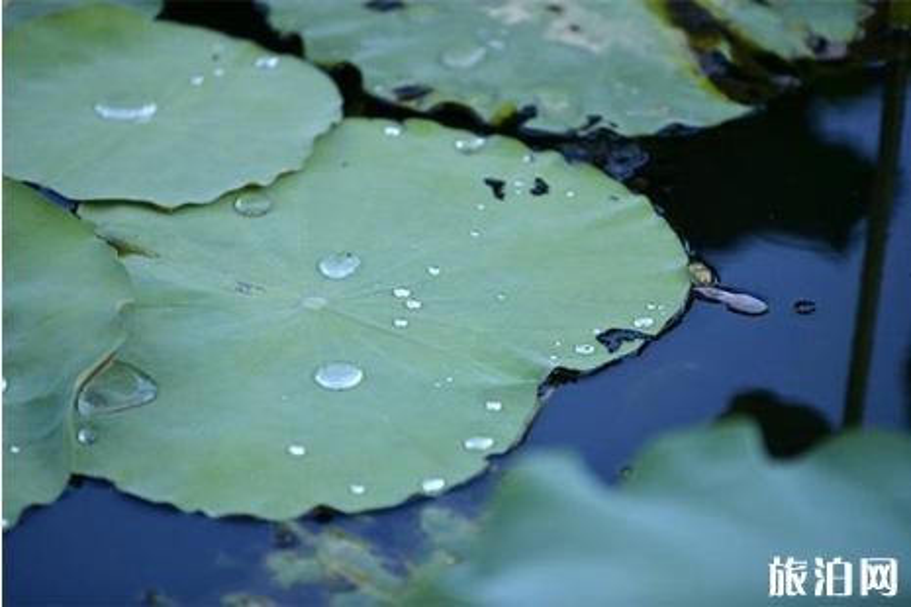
From the dew drop at (116,390), how far is the debris on water at (733,300)?
A) 10 inches
B) 3 inches
C) 6 inches
D) 2 inches
Answer: A)
Need depth of the debris on water at (733,300) from the camera.
A) 20 inches
B) 10 inches
C) 37 inches
Answer: C)
From the image, estimate how long the dew drop at (116,390) really is. No need to be exact.
Answer: 1 inch
